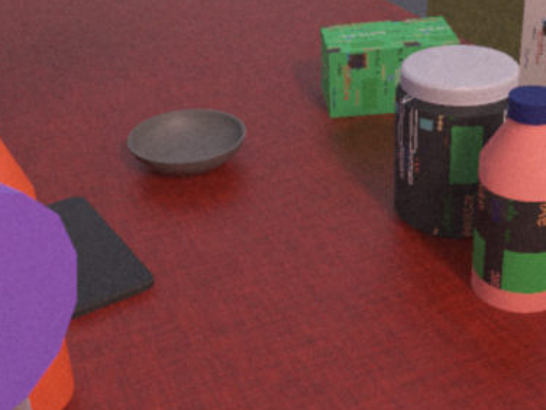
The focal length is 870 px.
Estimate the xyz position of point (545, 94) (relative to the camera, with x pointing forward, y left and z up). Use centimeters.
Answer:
(53.5, -16.2, 6.6)

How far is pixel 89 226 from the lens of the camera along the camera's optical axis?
0.682 metres

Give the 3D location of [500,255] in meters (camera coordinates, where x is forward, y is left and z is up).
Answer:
(0.569, -0.143, -0.031)

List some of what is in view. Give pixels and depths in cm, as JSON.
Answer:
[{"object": "bottle", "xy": [525, 205], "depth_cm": 54.3}, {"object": "jar", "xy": [446, 134], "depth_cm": 61.0}, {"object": "bowl", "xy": [187, 141], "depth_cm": 80.9}, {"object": "box", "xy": [372, 61], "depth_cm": 81.7}]

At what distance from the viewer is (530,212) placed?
1.788 ft

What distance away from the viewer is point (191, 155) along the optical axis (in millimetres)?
785

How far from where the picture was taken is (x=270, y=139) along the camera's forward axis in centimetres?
81.3

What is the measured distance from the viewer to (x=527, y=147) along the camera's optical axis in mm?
534

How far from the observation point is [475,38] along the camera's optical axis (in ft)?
8.276

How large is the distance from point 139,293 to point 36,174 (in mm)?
220

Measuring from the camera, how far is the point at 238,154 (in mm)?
791

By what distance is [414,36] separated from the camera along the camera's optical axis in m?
0.830
